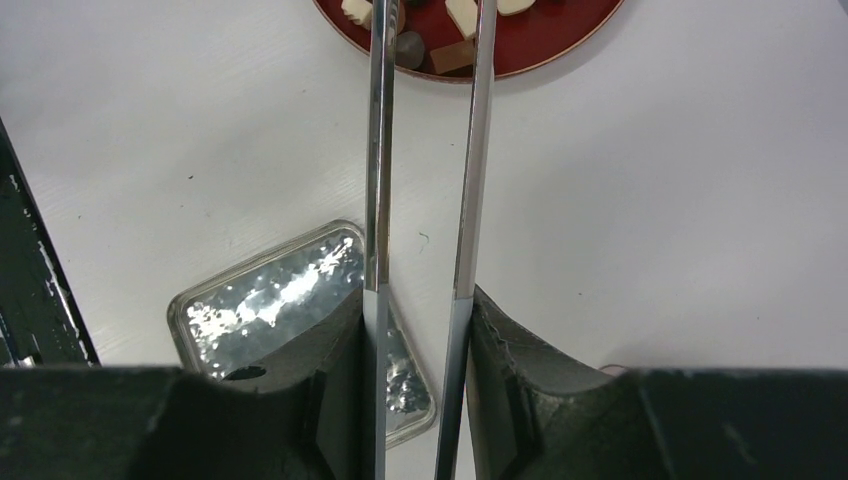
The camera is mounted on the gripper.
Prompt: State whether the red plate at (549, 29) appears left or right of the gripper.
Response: Right.

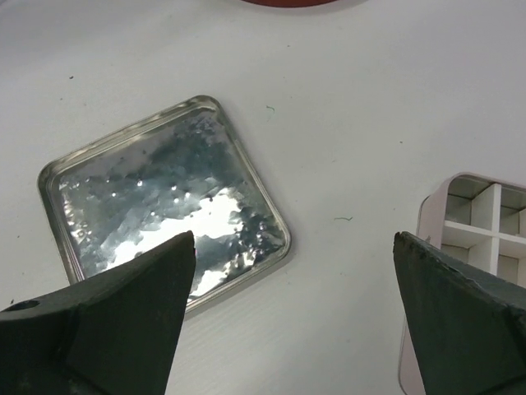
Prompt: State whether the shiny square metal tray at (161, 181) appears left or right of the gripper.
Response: Left.

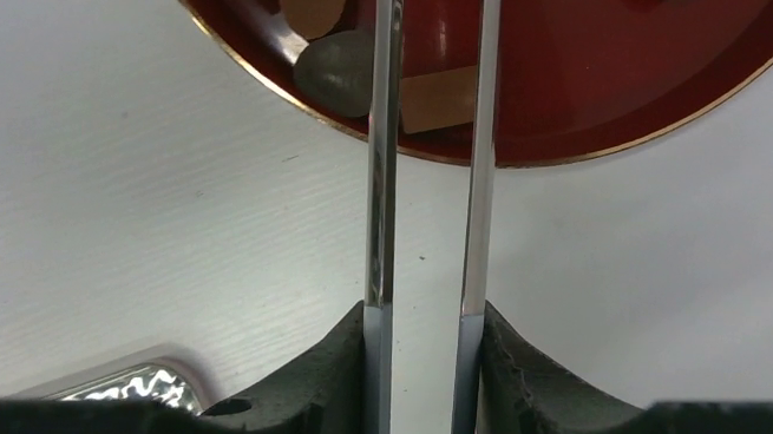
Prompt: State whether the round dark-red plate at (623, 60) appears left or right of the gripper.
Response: Right.

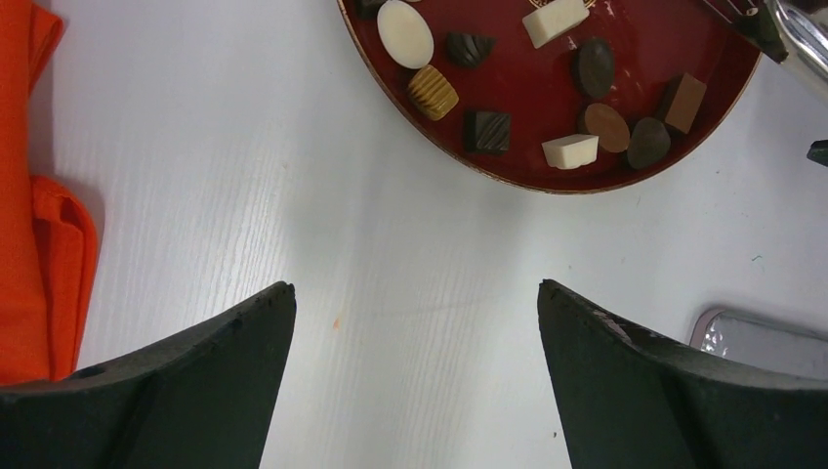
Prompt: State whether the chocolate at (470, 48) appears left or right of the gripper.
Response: Right.

